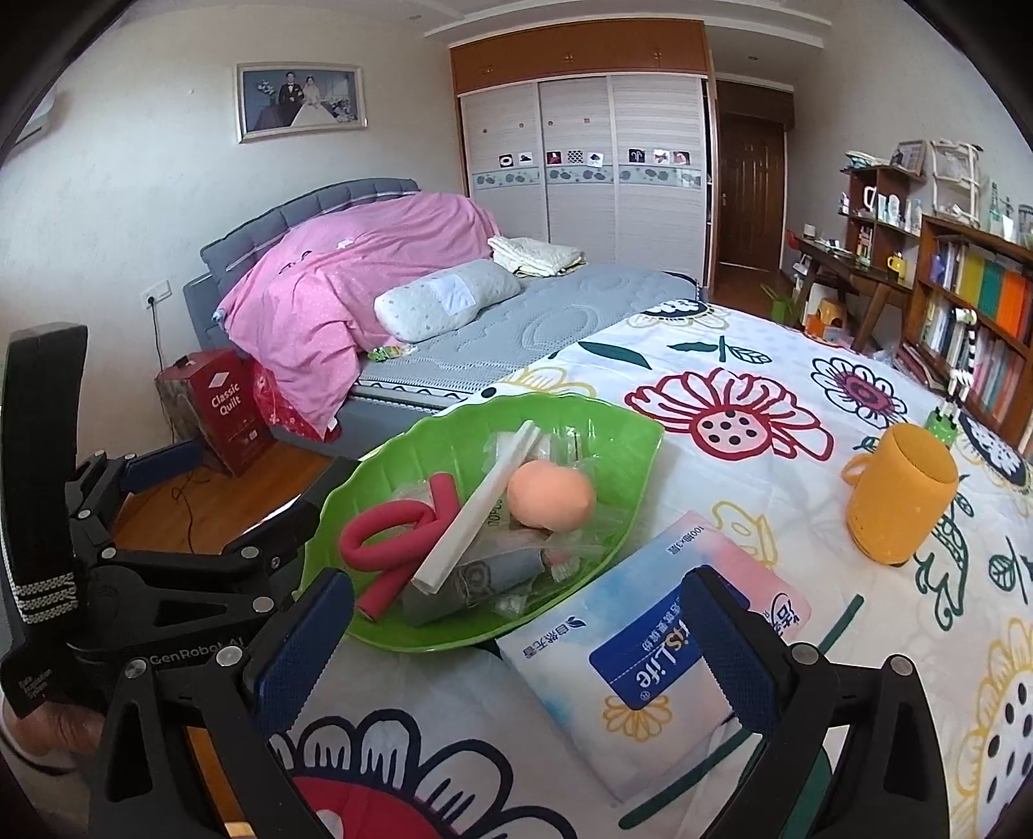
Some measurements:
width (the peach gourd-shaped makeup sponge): 3 centimeters
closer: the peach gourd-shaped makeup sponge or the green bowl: The peach gourd-shaped makeup sponge
